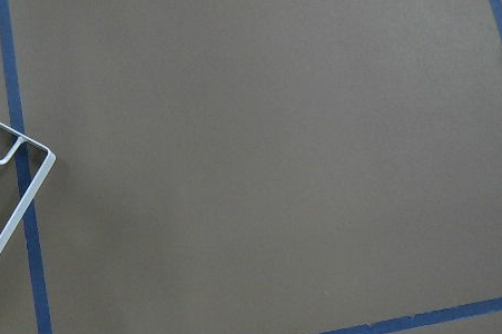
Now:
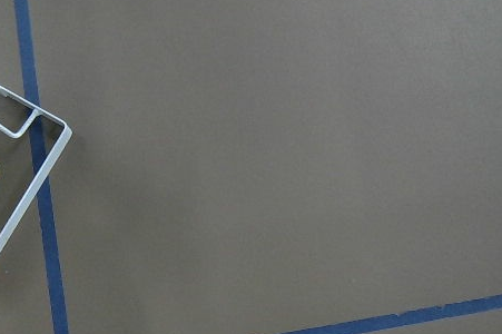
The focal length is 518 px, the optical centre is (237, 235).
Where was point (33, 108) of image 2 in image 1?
[18, 136]
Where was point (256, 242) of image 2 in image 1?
[233, 258]
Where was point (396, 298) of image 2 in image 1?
[368, 309]
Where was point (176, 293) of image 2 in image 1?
[157, 309]
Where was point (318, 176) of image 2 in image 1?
[291, 194]
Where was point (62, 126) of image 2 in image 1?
[46, 152]
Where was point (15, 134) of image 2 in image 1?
[0, 160]
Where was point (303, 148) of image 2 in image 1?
[276, 167]
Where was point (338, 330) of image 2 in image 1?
out of view
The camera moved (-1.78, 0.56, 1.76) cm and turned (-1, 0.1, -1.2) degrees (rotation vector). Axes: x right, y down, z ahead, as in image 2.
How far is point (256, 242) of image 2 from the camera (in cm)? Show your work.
In image 1: (233, 258)
Lens distortion: small
Without the rotation = (233, 258) rotated by (1, -0.1, 1.2) degrees = (232, 249)
Parallax in x = 232 - 256 = -24 px
Pixels from centre = 232 - 237 = -5 px
Depth = (focal length × move right - pixels from centre × move ahead) / parallax = (518 × (-1.78) - (-5) × 1.76) / (-24) = (-922.04 - (-8.8)) / (-24) = -913.24 / (-24) = 38.1 cm
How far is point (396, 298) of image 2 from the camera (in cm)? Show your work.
In image 1: (368, 309)
Lens distortion: small
Without the rotation = (368, 309) rotated by (1, -0.1, 1.2) degrees = (365, 302)
Parallax in x = 365 - 396 = -31 px
Pixels from centre = 365 - 237 = 128 px
Depth = (focal length × move right - pixels from centre × move ahead) / parallax = (518 × (-1.78) - 128 × 1.76) / (-31) = (-922.04 - 225.28) / (-31) = -1147.32 / (-31) = 37.0 cm
